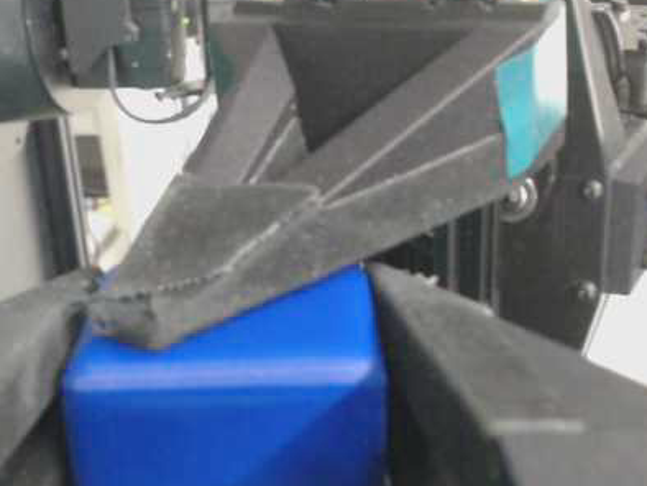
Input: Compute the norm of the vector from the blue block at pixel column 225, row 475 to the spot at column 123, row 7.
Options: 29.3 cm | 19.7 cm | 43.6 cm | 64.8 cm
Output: 43.6 cm
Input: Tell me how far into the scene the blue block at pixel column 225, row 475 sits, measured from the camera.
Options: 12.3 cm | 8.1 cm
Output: 12.3 cm
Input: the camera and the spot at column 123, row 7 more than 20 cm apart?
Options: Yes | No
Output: Yes
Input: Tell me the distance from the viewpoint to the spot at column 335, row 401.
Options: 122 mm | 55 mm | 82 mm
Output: 122 mm
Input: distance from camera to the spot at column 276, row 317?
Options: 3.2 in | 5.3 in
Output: 5.3 in
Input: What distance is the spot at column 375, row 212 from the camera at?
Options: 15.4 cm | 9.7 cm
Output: 15.4 cm
